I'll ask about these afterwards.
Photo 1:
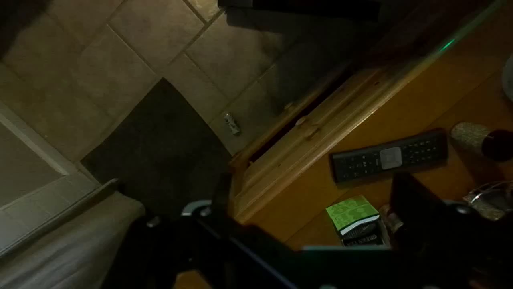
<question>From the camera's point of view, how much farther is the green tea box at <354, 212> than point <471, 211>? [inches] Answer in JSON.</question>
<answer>{"value_in": 14.5}</answer>
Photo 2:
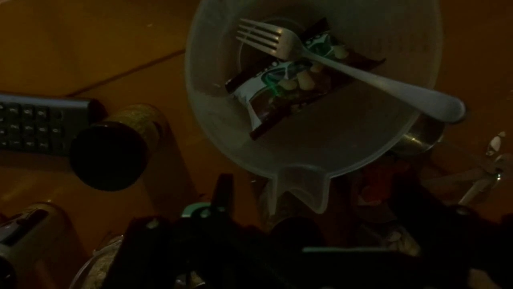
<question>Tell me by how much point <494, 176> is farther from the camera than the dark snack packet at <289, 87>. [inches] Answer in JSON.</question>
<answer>{"value_in": 2.8}</answer>
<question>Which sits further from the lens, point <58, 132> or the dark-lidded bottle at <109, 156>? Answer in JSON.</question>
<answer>{"value": "point <58, 132>"}</answer>
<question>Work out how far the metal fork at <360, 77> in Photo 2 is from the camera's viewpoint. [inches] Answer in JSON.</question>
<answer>{"value_in": 6.9}</answer>
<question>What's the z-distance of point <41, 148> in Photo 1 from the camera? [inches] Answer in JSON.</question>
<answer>{"value_in": 53.4}</answer>
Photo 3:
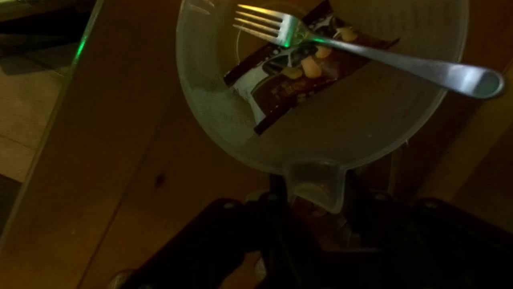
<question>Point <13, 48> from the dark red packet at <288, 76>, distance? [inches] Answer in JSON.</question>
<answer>{"value_in": 43.8}</answer>
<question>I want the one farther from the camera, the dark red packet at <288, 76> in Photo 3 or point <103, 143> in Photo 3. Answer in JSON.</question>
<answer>{"value": "point <103, 143> in Photo 3"}</answer>
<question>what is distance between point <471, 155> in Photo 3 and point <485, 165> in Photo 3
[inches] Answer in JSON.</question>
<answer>{"value_in": 0.7}</answer>
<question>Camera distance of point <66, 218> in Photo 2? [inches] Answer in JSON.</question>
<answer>{"value_in": 11.6}</answer>
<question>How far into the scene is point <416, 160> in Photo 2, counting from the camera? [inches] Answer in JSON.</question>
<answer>{"value_in": 12.4}</answer>
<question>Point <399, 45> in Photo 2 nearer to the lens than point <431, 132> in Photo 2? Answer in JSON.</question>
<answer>{"value": true}</answer>
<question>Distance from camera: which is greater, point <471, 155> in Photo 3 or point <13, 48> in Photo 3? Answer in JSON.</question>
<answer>{"value": "point <13, 48> in Photo 3"}</answer>
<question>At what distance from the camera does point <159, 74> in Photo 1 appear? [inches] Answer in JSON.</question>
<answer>{"value_in": 52.1}</answer>
